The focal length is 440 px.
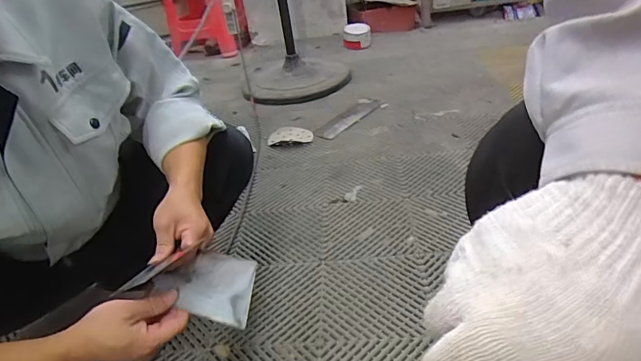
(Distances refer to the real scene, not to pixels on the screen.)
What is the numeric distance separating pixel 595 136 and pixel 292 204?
87.4 centimetres

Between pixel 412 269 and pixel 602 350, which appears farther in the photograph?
pixel 412 269

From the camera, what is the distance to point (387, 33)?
187.8cm

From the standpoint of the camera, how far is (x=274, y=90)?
154.3 centimetres

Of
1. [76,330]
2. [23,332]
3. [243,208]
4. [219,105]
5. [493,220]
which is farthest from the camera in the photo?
[219,105]

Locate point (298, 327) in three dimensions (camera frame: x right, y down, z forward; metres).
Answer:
(-0.038, 0.257, 0.774)

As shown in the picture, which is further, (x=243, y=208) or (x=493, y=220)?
(x=243, y=208)

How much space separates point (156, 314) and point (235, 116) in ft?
3.585

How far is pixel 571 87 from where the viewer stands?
0.245 m

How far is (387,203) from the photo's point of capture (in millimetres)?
1033

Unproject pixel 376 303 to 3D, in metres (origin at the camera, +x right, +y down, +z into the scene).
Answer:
(0.102, 0.224, 0.806)

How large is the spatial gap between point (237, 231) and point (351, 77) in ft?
2.710

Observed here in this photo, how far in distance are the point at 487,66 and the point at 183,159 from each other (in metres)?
1.233

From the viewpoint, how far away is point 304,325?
77.9cm

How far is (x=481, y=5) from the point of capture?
1899 millimetres

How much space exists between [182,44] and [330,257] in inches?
57.86

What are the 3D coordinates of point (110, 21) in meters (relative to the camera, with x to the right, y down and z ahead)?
(-0.261, -0.196, 0.550)

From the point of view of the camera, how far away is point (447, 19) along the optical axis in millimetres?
1933

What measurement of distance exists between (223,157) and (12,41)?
1.036 ft

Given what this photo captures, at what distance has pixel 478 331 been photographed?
0.629 feet

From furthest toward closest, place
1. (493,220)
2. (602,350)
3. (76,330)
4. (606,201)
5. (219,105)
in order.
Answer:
(219,105) > (76,330) > (493,220) > (606,201) > (602,350)

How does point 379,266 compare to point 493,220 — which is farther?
point 379,266

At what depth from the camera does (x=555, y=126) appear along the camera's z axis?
252 mm
